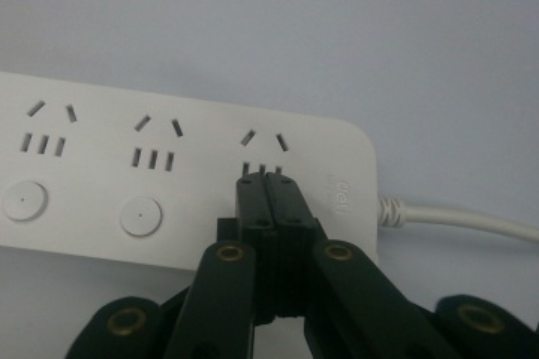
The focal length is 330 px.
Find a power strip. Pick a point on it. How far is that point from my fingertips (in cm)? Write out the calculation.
Where the fingertips would meet: pixel (252, 198), depth ≈ 11.2 cm
Power strip: pixel (63, 168), depth ≈ 12.0 cm
Ahead = object depth - fingertip depth = 12.0 - 11.2 = 0.8 cm
Right of the fingertips ≈ -6.9 cm
Down from the fingertips ≈ -1.1 cm
Distance = √(ahead² + right² + down²) = √(0.8² + (-6.9)² + (-1.1)²) = 7.0 cm
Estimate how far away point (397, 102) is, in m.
0.177
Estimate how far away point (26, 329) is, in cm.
13.2
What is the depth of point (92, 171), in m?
0.120
